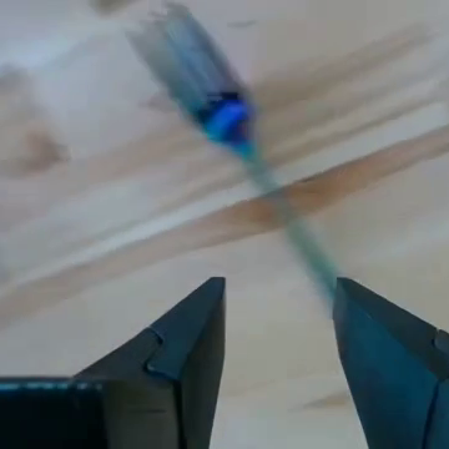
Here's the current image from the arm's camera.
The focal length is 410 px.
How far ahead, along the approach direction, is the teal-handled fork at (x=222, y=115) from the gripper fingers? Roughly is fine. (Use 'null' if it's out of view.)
In the pointing direction, the distance still to close between the jaws and the teal-handled fork at (x=222, y=115) is 72 millimeters.
